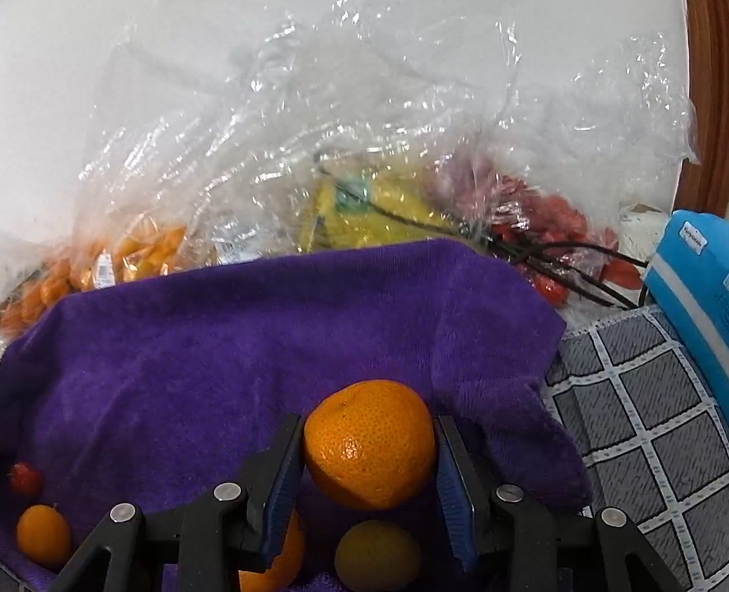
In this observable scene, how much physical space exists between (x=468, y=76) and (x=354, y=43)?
96mm

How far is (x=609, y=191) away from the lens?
24.1cm

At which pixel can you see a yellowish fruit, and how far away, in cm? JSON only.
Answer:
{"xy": [377, 556], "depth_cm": 8.7}

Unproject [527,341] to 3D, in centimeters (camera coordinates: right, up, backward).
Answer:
(7.0, -1.9, -14.3)

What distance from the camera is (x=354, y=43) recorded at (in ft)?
0.794

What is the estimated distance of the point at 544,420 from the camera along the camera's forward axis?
0.253 ft

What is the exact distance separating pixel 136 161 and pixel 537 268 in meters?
0.330

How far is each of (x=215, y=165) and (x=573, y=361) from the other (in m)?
0.286

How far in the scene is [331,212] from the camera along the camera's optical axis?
0.762 feet

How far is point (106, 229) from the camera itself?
0.282m

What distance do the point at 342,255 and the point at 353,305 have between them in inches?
1.14

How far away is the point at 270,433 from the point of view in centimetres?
15.2

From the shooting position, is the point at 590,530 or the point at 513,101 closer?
the point at 590,530

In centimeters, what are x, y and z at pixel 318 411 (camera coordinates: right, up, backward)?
(-1.4, -3.6, -10.8)

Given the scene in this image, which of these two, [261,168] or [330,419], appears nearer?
[330,419]

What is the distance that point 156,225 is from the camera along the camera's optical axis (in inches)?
11.08

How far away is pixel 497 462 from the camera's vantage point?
91mm

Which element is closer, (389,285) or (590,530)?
(590,530)

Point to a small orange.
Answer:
[43, 532]
